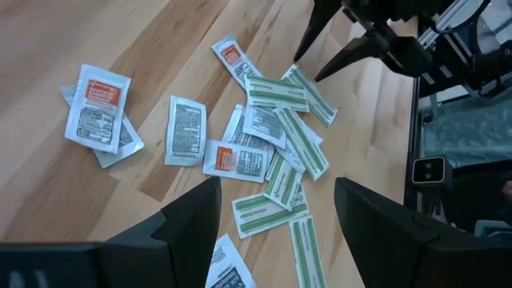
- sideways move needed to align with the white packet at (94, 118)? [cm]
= left: 12.8
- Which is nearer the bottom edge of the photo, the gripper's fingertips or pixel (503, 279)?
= Pixel (503, 279)
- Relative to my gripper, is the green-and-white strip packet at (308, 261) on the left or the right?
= right
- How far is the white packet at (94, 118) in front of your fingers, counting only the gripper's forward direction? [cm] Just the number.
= 8.4
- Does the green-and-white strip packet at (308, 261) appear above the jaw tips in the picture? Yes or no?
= No
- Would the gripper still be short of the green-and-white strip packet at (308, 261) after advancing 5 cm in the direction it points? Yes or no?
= Yes
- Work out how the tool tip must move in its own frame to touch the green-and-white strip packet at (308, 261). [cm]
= right: 4.1, then down: 14.6, then forward: 11.2
